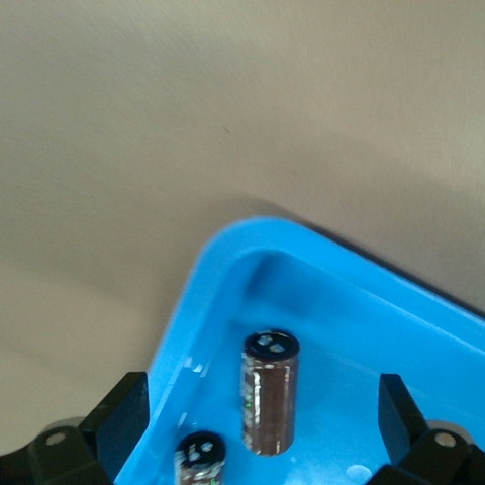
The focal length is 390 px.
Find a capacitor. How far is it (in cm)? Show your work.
Pixel: (270, 354)
Opposite edges: (271, 330), (271, 455)
Apparent span = 455 - 330 = 125 px
True span ≈ 6.6 cm
Distance from the camera = focal length × true span / apparent span = 390 × 6.6 / 125 = 20.6 cm
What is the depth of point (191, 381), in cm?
22.4
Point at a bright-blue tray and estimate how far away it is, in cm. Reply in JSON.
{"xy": [364, 322], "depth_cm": 20.7}
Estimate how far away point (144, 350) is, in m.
0.237
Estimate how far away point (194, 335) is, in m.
0.190
